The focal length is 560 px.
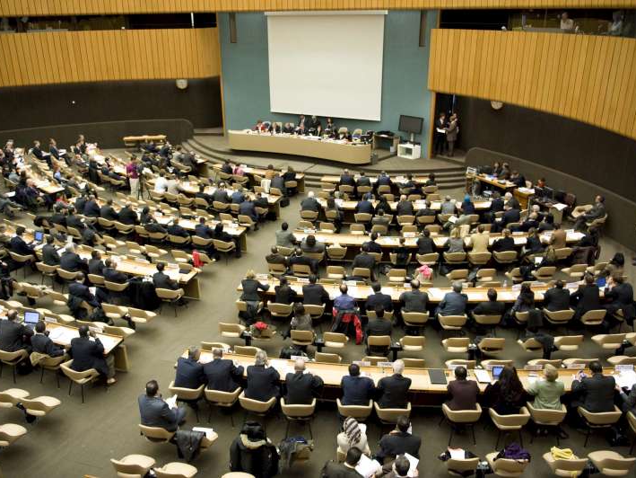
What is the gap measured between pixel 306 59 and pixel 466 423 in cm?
1864

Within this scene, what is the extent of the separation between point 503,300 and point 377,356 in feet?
9.02

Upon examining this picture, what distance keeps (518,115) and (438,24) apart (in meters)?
4.49

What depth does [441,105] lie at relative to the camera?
2230 centimetres

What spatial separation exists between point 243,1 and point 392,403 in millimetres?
18892

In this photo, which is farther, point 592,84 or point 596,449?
point 592,84

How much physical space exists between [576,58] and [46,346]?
14.2 meters

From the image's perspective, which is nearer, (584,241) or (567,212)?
(584,241)

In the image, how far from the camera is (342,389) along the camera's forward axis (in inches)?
336

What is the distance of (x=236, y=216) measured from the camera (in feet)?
55.2

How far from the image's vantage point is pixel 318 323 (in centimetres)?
1139

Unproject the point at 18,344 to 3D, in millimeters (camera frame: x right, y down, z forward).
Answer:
(-5087, 1789, 9376)

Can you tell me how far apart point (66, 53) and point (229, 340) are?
1809 cm

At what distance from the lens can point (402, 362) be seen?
26.1 feet

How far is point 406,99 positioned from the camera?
22.1 meters

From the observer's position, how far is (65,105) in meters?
25.5

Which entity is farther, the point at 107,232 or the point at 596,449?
the point at 107,232

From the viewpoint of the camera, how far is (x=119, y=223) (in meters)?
15.1

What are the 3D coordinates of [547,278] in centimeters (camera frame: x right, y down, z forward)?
(498, 87, 1228)

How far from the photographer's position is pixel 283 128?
936 inches

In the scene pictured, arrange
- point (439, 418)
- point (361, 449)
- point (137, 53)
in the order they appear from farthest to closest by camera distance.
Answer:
point (137, 53) > point (439, 418) > point (361, 449)

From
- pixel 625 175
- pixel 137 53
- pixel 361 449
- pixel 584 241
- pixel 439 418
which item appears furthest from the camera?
pixel 137 53

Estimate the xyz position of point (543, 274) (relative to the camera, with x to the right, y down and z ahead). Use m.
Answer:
(4.80, 0.76, 12.07)
